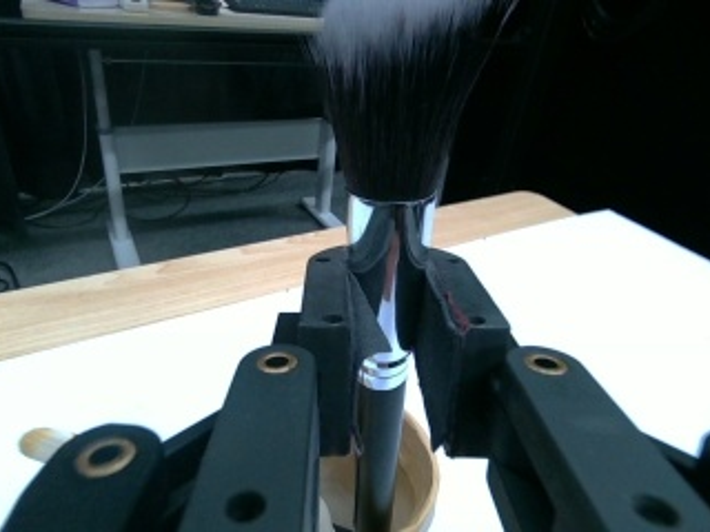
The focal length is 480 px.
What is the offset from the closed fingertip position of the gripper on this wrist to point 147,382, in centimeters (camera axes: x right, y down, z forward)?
(-12.2, 5.8, 15.1)

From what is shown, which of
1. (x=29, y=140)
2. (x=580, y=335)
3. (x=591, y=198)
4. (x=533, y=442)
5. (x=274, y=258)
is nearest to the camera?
(x=533, y=442)

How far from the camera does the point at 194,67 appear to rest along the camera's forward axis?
146.6cm

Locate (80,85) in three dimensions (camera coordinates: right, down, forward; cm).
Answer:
(-87.4, -57.6, 149.2)

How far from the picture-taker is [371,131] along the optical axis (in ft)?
0.257

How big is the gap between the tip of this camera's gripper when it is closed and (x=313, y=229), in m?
1.791

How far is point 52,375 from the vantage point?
10.22 inches

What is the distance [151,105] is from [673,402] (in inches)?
60.15

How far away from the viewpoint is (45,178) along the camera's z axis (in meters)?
1.596

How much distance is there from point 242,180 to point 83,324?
1932 mm

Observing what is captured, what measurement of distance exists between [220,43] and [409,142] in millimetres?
1003

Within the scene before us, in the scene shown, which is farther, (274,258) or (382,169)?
(274,258)

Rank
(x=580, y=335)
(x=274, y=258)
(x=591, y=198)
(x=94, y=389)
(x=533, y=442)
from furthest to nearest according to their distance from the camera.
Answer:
(x=591, y=198) → (x=274, y=258) → (x=580, y=335) → (x=94, y=389) → (x=533, y=442)

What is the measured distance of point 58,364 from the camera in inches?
10.48

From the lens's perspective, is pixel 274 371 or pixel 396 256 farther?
pixel 396 256

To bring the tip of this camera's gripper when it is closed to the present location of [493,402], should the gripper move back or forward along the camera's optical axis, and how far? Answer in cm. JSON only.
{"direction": "back", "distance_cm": 3.6}

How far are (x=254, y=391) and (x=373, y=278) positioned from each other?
0.037 m

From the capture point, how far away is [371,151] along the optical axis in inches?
3.17

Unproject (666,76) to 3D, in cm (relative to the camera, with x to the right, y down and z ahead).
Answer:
(72.7, -44.3, 114.8)

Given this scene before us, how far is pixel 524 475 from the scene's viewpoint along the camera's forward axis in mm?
69

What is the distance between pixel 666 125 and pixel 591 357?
1.080 m

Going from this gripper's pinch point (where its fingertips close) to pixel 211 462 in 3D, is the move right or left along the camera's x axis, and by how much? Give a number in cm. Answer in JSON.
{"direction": "left", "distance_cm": 2.1}

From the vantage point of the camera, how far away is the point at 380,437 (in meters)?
0.103

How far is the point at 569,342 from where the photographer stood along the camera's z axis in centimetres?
34.5

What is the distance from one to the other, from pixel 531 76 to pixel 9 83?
151.1 cm

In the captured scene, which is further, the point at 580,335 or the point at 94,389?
the point at 580,335

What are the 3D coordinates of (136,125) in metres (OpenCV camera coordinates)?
(-0.677, -0.436, 1.461)
